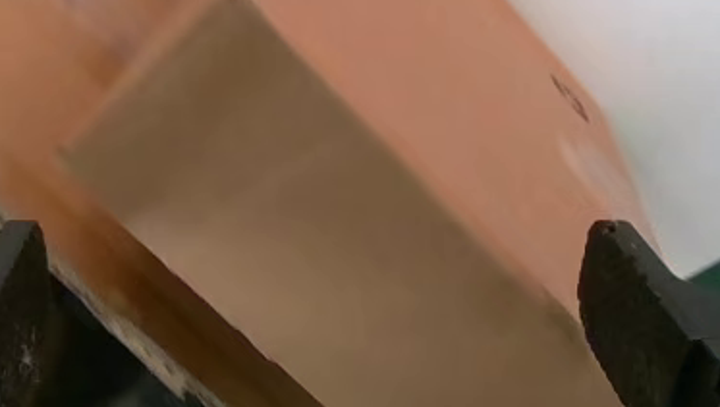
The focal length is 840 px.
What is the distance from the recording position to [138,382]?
396 mm

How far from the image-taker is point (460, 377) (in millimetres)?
173

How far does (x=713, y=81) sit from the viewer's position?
1.235 feet

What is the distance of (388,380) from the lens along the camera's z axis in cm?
17.4

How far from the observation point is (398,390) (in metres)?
0.176

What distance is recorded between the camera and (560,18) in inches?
14.16

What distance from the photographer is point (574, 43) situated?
14.44 inches

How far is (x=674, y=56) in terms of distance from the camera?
370 mm

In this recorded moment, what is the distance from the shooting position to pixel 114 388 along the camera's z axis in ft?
1.324

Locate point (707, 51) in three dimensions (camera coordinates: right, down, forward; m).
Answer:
(0.142, -0.063, 0.368)
